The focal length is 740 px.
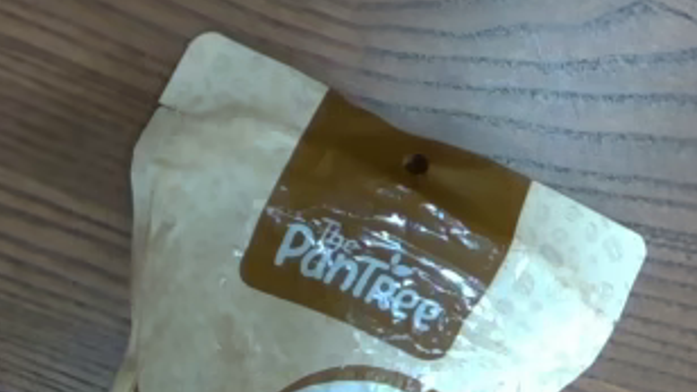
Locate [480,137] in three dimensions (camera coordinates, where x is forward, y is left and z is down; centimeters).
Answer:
(23.4, -4.2, -1.9)

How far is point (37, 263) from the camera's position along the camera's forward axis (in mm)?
241

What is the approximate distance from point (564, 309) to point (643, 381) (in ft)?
0.163

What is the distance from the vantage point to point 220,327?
0.209 meters

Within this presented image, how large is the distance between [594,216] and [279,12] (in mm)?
117

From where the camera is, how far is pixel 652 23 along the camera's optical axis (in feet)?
0.746

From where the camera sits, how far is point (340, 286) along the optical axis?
8.52 inches

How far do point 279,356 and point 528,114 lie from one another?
0.107 metres

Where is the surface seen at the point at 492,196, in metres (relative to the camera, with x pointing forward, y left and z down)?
(0.221, -0.043, 0.000)

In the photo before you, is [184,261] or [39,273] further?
[39,273]

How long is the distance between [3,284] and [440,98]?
0.154 metres

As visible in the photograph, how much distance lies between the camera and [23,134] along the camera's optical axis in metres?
0.234

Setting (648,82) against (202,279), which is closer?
(202,279)

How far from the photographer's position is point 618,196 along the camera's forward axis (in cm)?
23.7

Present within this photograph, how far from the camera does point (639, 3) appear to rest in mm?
226

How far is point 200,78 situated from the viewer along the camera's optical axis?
222mm

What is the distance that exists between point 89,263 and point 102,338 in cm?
2.5

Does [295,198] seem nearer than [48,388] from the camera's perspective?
Yes

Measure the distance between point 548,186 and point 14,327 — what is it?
0.180 meters

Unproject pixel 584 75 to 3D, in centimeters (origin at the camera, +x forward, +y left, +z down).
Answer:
(23.0, -7.5, -3.8)

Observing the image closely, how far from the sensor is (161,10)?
228 millimetres
